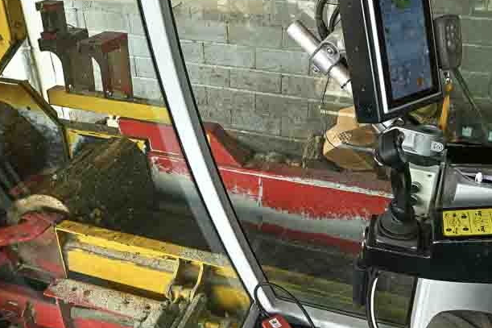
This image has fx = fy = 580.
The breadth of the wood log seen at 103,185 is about 44 centimeters.
